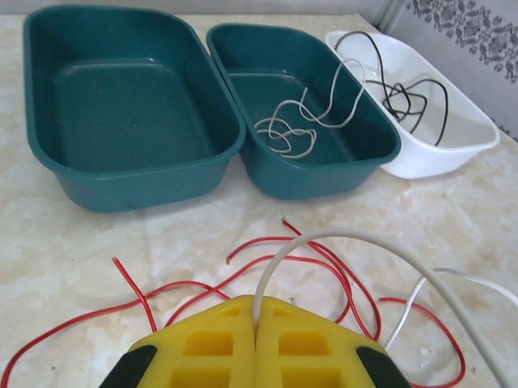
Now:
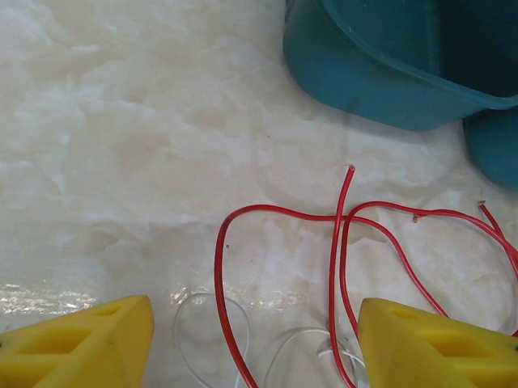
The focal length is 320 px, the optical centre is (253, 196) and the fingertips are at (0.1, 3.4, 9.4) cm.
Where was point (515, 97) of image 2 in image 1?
[233, 146]
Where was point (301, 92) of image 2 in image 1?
[93, 213]
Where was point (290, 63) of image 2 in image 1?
[71, 198]
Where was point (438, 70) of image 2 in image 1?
[209, 144]
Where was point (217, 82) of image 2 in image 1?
[13, 239]
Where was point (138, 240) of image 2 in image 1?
out of view
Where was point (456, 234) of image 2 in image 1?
[270, 254]
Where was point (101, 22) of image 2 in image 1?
out of view
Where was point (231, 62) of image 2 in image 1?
[24, 218]
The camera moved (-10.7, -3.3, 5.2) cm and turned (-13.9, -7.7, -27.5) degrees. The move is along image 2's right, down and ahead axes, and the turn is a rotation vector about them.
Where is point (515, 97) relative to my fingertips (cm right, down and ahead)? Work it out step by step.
Same point in image 1: (233, 146)
Lens distortion: small
Without the rotation = (233, 146) rotated by (13.9, 7.7, 27.5) degrees = (321, 71)
Disparity in x = 321 - 515 = -194 px
Pixels from centre = 321 - 253 = 68 px
Depth = (focal length * move right - pixels from centre * move ahead) / disparity = (320 * (-10.7) - 68 * 5.2) / (-194) = (-3424 - 353.6) / (-194) = -3777.6 / (-194) = 19.5 cm
Right of the camera: about 16.3 cm
Down from the camera: about -6.1 cm
Offset = (right, down, depth) - fingertips = (16.3, -6.1, 19.5) - (0.1, 3.4, 9.4) = (16.2, -9.5, 10.1) cm
Between the fingers? no
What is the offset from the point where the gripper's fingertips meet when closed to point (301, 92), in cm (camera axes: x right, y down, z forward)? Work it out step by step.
Same point in image 1: (93, 213)
Lens distortion: small
Without the rotation = (93, 213) rotated by (13.9, 7.7, 27.5) degrees = (165, 73)
Disparity in x = 165 - 301 = -136 px
Pixels from centre = 165 - 253 = -88 px
Depth = (focal length * move right - pixels from centre * move ahead) / disparity = (320 * (-10.7) - (-88) * 5.2) / (-136) = (-3424 - (-457.6)) / (-136) = -2966.4 / (-136) = 21.8 cm
Right of the camera = (x - centre x) * depth / focal length = (301 - 253) * 21.8 / 320 = 3.3 cm
Down from the camera = (y - centre y) * depth / focal length = (92 - 196) * 21.8 / 320 = -7.1 cm
Offset = (right, down, depth) - fingertips = (3.3, -7.1, 21.8) - (0.1, 3.4, 9.4) = (3.2, -10.5, 12.4) cm
Between the fingers? no
